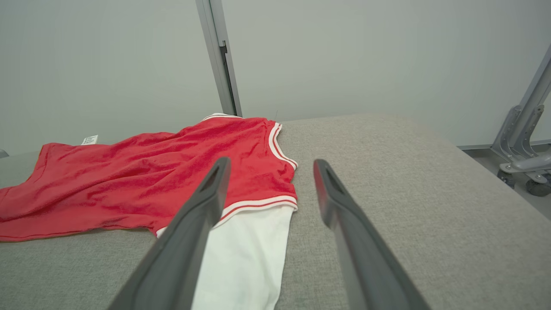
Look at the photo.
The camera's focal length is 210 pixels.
### camera to the surface at (428, 217) longer than camera to the surface at (283, 59)?
Nope.

### camera to the surface at (440, 142) longer than camera to the surface at (465, 172)?
Yep.

### camera to the surface at (176, 243) longer than camera to the surface at (503, 83)?
Nope.

### Quick check: how far is the surface at (283, 59) from the surface at (440, 142)?
It comes to 46.8 cm.

